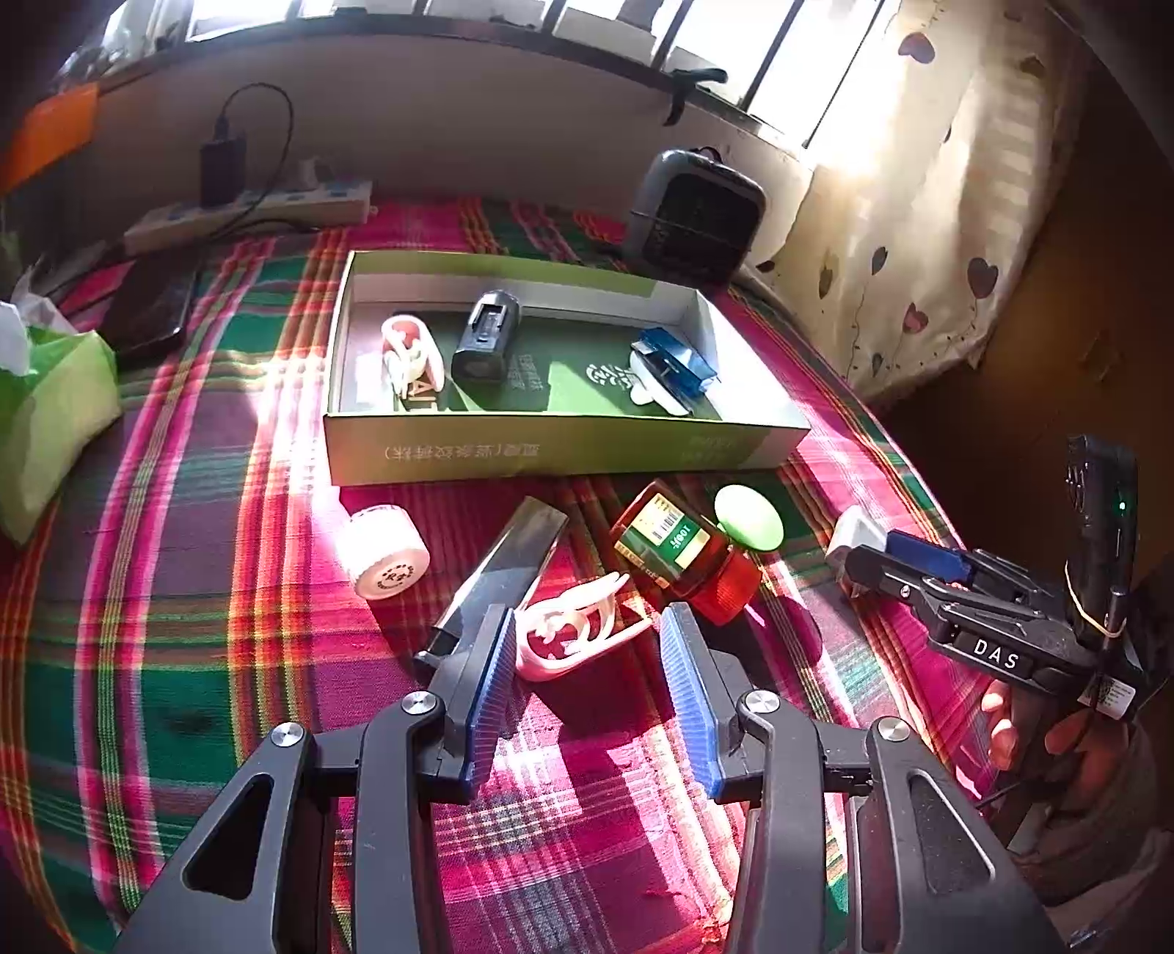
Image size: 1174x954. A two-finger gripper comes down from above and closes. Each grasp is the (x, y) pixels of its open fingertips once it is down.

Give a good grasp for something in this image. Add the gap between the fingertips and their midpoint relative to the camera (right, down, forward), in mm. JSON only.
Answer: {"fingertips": [[289, 359], [389, 366]], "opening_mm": 51, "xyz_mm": [-115, -64, 181]}

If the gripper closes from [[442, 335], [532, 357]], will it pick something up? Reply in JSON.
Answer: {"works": true}

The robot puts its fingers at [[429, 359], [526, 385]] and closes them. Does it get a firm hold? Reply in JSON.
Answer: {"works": false, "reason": "blocked"}

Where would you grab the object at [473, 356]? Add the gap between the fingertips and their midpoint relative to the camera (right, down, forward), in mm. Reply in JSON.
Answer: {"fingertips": [[445, 336], [529, 356]], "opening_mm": 46, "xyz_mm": [-52, -82, 227]}

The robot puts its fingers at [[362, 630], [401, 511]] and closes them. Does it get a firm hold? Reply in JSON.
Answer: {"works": true}

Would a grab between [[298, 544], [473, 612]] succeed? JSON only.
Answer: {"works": true}

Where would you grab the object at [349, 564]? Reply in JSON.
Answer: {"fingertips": [[301, 566], [469, 553]]}

